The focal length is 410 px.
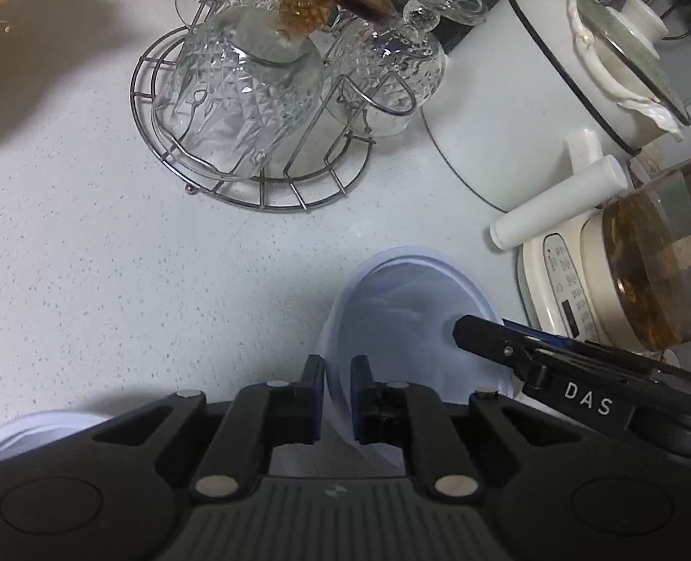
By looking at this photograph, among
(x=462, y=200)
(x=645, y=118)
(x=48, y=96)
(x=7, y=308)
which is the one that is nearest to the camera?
(x=7, y=308)

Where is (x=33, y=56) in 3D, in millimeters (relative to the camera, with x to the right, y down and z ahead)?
(-205, -147, 178)

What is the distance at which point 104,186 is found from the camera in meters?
0.186

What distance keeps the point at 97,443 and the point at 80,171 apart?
17.6 cm

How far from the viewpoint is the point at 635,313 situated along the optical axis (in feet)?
0.941

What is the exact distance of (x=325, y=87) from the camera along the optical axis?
0.172 m

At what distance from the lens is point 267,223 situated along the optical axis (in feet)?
0.750

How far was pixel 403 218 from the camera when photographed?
0.926ft

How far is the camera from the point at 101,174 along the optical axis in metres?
0.187

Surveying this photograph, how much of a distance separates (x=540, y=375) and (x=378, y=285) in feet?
0.295

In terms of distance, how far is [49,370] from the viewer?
147mm

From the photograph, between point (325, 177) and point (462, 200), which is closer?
point (325, 177)

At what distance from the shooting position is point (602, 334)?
1.019ft

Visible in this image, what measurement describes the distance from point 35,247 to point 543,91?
12.53 inches

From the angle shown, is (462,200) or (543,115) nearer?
(543,115)

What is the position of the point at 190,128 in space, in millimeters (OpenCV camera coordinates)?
(-81, -79, 192)

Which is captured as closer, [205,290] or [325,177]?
[205,290]

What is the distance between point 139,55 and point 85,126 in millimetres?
71

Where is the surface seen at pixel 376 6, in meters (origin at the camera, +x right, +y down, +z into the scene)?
(0.012, -0.101, 0.126)

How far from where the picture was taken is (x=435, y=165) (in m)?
0.320

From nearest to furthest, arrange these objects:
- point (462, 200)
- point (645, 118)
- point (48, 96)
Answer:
1. point (48, 96)
2. point (645, 118)
3. point (462, 200)

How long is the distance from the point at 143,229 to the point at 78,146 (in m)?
0.067

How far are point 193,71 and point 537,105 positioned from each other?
22.2 centimetres
